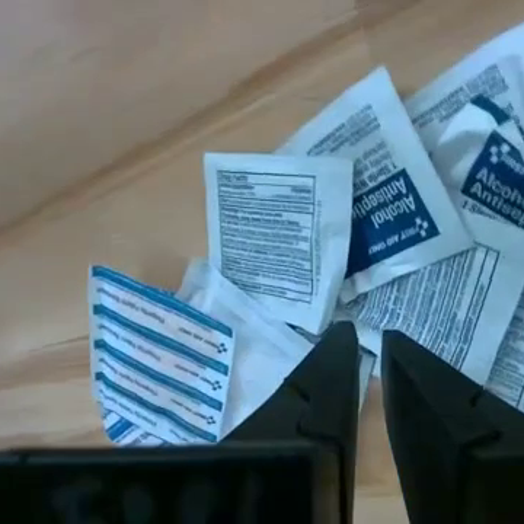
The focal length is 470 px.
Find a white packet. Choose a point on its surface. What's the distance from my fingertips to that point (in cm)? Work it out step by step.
Where the fingertips would meet: at (369, 349), depth ≈ 11.0 cm
White packet: at (278, 197), depth ≈ 13.6 cm
Ahead = object depth - fingertip depth = 13.6 - 11.0 = 2.6 cm
Right of the fingertips ≈ -2.4 cm
Down from the fingertips ≈ -3.9 cm
Straight-line distance = sqrt(ahead^2 + right^2 + down^2) = sqrt(2.6^2 + (-2.4)^2 + (-3.9)^2) = 5.3 cm
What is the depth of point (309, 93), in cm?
12.8
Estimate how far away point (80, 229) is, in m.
0.181
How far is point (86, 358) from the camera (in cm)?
21.0
